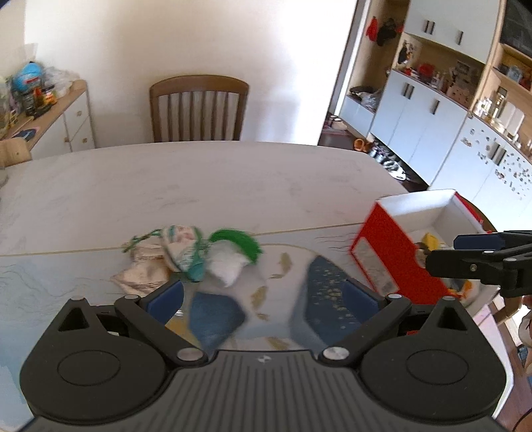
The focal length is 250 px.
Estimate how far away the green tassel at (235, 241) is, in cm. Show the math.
Actual span ≈ 6.7 cm
Edge pixels: (216, 231), (260, 254)
Span in pixels = √((260 - 216)² + (254 - 231)²) = 50 px
Depth = focal length × actual span / span in pixels = 250 × 6.7 / 50 = 33.5 cm
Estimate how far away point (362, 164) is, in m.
0.62
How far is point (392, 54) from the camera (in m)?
2.10
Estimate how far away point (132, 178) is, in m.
0.43
